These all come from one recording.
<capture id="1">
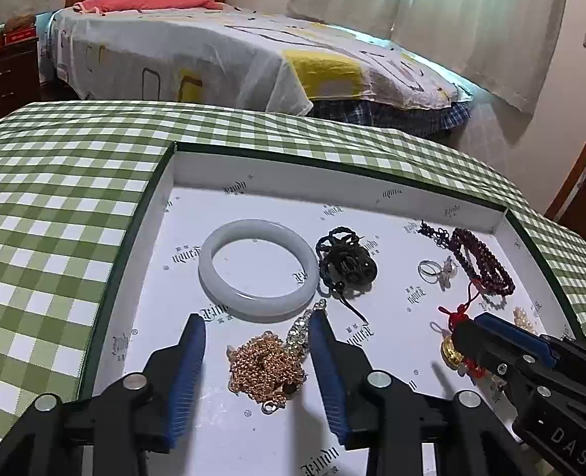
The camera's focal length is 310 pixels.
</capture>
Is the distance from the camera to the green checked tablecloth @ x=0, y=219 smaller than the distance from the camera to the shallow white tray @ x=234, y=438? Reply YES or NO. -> NO.
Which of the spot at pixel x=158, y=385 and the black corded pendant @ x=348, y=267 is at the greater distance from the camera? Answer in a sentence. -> For the spot at pixel x=158, y=385 versus the black corded pendant @ x=348, y=267, the deeper object is the black corded pendant @ x=348, y=267.
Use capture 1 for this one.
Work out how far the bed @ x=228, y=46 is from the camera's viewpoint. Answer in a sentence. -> The range from the camera to the bed @ x=228, y=46 is 47.0 cm.
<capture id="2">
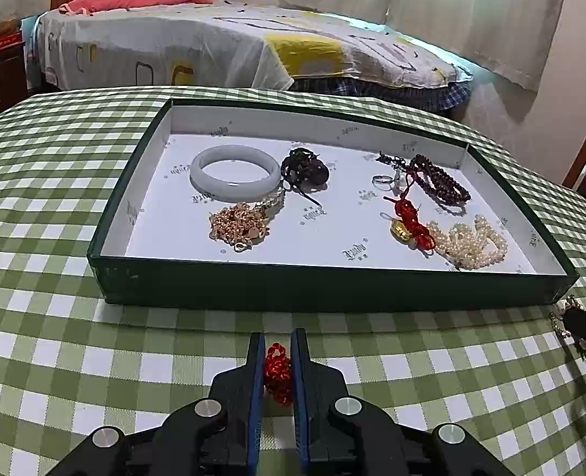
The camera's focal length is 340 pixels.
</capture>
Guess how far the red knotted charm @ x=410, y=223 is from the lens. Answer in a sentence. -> The camera is separated from the red knotted charm @ x=410, y=223 by 23.3 cm.
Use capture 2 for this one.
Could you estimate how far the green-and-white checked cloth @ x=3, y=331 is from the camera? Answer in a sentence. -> Along the camera's viewing axis, the green-and-white checked cloth @ x=3, y=331 is 11.8 cm out.
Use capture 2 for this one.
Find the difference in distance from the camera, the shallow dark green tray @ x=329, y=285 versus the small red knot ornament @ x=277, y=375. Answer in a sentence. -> Taking the small red knot ornament @ x=277, y=375 as the reference, the shallow dark green tray @ x=329, y=285 is farther away by 4.1 cm.
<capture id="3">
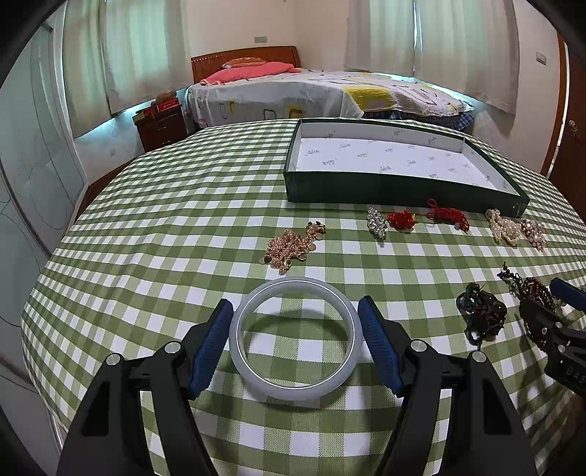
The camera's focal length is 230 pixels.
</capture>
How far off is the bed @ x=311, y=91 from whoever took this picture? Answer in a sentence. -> In this image, the depth of the bed @ x=311, y=91 is roughly 60.7 cm.
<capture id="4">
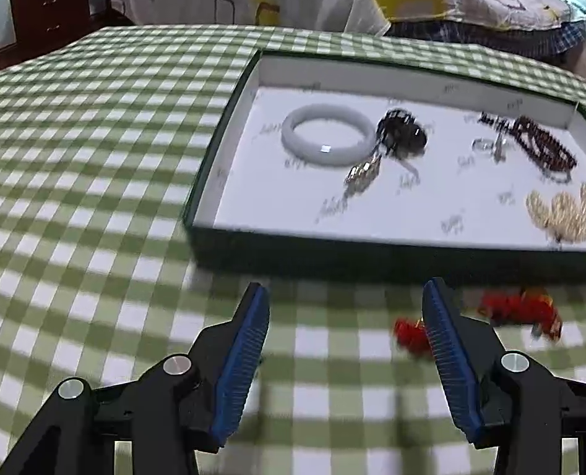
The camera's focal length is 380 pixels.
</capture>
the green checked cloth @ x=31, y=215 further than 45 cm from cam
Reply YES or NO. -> NO.
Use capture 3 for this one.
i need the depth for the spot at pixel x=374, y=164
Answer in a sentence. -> Seen from the camera, the spot at pixel x=374, y=164 lies at a depth of 28.0 cm.
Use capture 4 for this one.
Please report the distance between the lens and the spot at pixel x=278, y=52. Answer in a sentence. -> From where the picture was taken, the spot at pixel x=278, y=52 is about 30.1 cm away.
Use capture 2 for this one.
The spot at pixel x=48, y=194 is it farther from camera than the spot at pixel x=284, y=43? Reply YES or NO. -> NO.
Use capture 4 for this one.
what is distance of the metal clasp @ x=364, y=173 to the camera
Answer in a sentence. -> Looking through the camera, the metal clasp @ x=364, y=173 is about 24.3 cm away.
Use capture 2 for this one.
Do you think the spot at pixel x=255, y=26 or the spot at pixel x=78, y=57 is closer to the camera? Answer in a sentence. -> Of the spot at pixel x=255, y=26 and the spot at pixel x=78, y=57, nearest the camera position is the spot at pixel x=255, y=26.
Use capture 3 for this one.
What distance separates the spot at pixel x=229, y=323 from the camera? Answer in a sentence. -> The image puts the spot at pixel x=229, y=323 at a depth of 10.8 cm.
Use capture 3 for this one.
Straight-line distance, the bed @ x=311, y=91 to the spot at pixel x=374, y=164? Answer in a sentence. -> The bed @ x=311, y=91 and the spot at pixel x=374, y=164 are 51.1 cm apart.
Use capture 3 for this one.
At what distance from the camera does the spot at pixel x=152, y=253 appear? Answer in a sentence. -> The spot at pixel x=152, y=253 appears at a camera distance of 18.6 cm.
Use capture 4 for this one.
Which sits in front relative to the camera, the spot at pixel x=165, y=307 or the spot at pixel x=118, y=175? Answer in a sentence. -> From the camera's viewpoint, the closer of the spot at pixel x=165, y=307 and the spot at pixel x=118, y=175 is the spot at pixel x=165, y=307.
